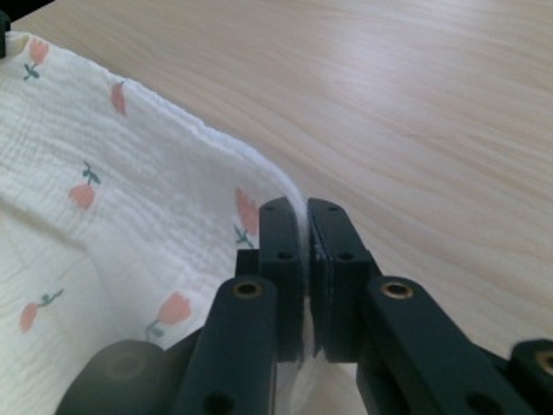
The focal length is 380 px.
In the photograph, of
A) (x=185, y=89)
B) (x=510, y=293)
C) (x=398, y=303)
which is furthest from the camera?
(x=185, y=89)

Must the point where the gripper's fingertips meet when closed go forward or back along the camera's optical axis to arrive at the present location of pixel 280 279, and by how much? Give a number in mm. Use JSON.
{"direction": "back", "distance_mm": 36}

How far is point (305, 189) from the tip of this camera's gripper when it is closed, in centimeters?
10.6

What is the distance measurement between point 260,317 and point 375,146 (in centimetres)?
18.6

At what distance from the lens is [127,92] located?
0.199 metres

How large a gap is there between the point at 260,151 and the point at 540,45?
0.205 meters

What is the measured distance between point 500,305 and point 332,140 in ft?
0.418

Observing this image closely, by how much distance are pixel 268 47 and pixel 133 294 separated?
23.0cm

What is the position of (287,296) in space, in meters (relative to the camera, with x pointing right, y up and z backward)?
(0.002, -0.018, -0.078)

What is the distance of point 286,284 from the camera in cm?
7.7

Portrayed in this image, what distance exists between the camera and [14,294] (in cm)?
20.1

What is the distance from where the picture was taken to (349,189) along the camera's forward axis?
8.34 inches

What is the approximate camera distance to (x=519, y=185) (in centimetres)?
19.6

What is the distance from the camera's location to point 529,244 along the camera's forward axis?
17.6 cm

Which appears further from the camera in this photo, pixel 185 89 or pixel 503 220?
pixel 185 89

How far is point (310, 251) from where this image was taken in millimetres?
93

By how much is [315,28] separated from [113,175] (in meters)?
0.215

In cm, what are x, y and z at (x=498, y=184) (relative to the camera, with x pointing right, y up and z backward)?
(11.6, 1.2, -19.9)

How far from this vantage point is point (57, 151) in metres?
0.224

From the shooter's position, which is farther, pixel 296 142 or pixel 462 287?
pixel 296 142

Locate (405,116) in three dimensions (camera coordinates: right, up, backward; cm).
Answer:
(8.1, 5.7, -23.9)

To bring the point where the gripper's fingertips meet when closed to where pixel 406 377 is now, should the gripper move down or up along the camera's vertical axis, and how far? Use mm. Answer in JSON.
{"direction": "down", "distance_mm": 18}

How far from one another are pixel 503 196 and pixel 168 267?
174mm

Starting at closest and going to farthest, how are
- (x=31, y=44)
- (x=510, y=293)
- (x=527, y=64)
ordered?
(x=510, y=293), (x=31, y=44), (x=527, y=64)

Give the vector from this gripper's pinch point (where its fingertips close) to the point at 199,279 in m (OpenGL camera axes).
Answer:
(-0.043, -0.028, -0.067)

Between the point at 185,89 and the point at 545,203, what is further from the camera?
the point at 185,89

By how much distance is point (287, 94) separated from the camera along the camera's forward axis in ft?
0.894
